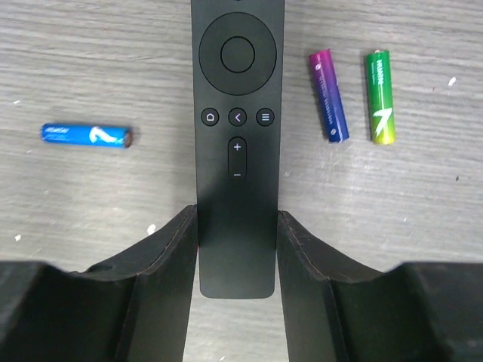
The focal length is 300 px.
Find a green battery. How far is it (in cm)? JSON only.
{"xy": [379, 97], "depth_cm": 13.6}
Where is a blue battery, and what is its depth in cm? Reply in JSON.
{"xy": [87, 136], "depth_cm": 14.4}
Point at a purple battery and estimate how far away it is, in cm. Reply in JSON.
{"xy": [328, 93], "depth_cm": 13.7}
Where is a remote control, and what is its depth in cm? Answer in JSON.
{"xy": [235, 151], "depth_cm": 13.0}
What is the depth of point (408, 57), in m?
0.140
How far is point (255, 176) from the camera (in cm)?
13.3
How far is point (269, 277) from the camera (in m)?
0.148
